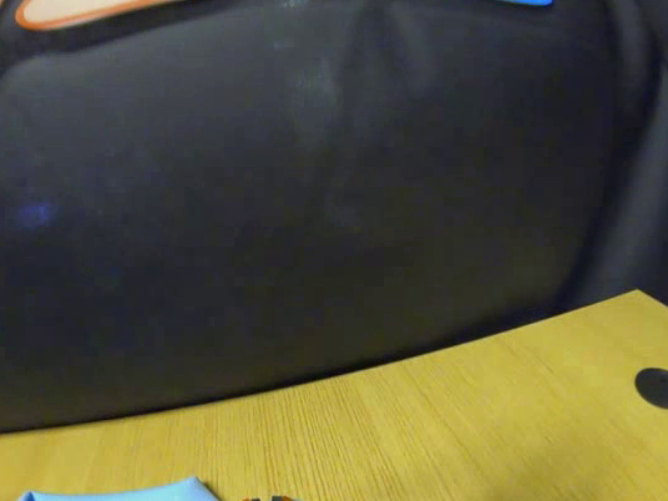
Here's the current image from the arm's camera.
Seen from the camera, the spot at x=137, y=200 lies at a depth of 8.6 inches.
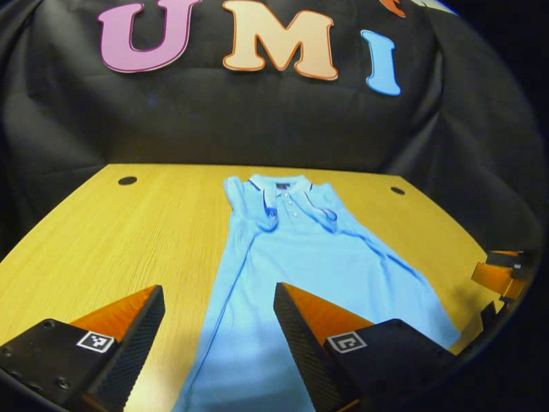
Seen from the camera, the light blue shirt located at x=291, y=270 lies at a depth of 12.7 inches.
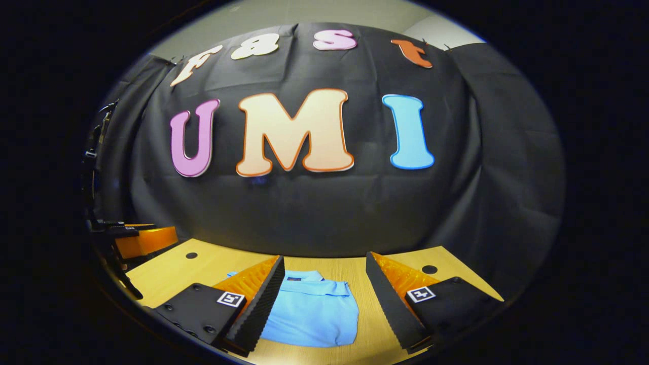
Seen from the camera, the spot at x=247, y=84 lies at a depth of 16.4 inches.
